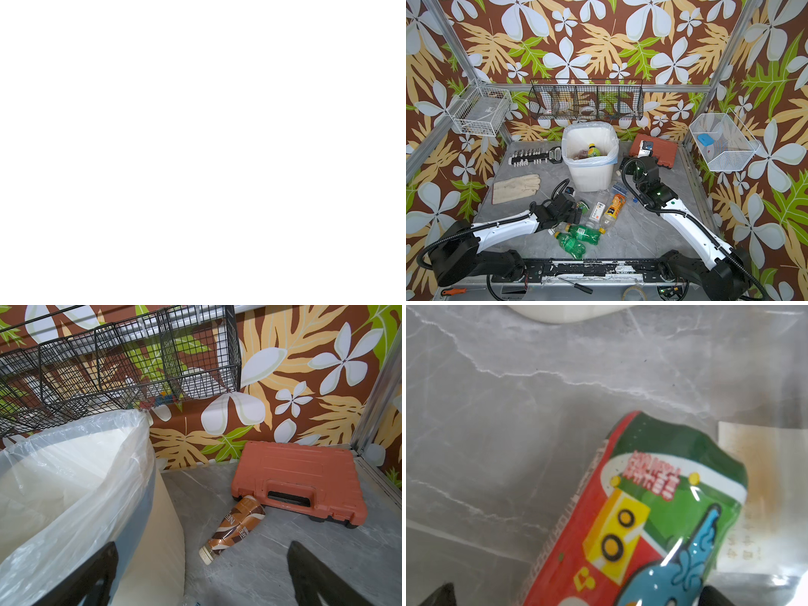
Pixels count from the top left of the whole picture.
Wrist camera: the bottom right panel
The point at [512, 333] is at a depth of 0.146 m.
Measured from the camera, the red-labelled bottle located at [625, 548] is 0.083 m away.
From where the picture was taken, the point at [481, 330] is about 0.143 m away.
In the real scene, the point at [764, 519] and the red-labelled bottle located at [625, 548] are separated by 0.115 m, point to point.
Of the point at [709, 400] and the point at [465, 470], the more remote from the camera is the point at [709, 400].
